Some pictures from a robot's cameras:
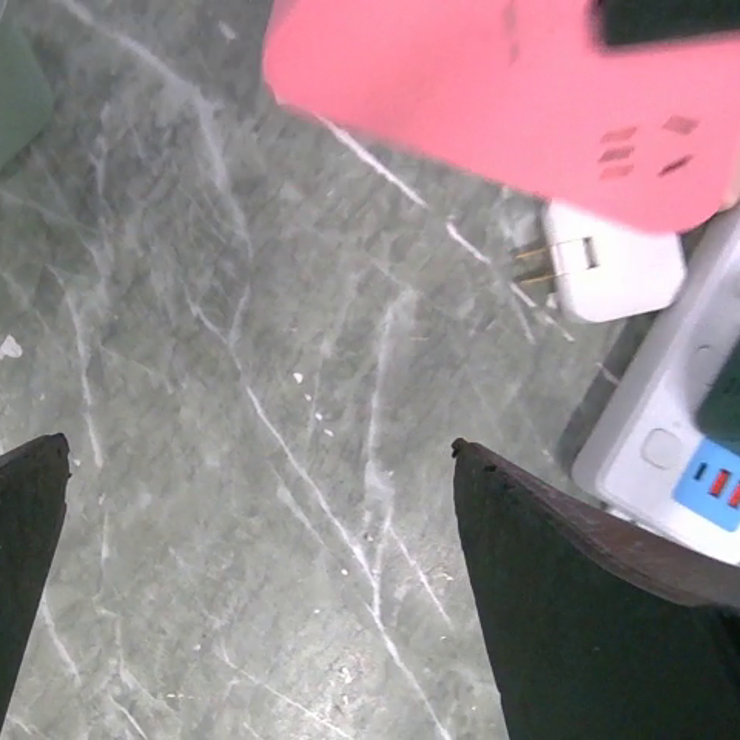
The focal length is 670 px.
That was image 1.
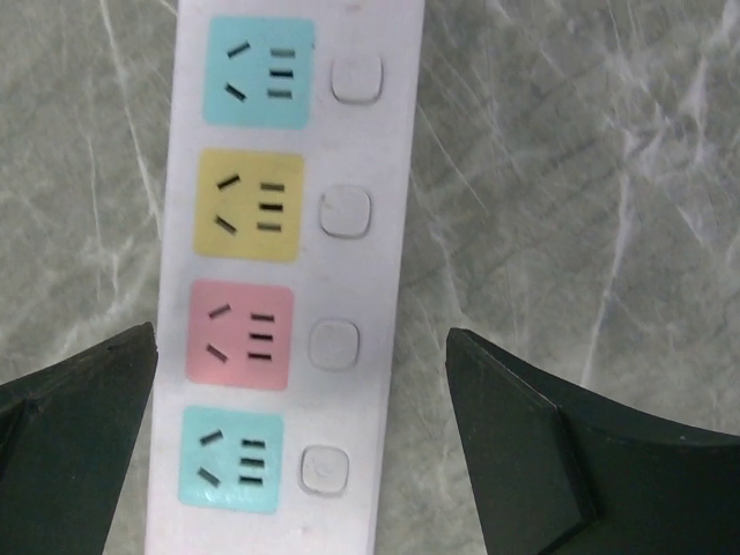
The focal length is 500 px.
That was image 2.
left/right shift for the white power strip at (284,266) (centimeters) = left 0.6
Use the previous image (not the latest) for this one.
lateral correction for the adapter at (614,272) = right
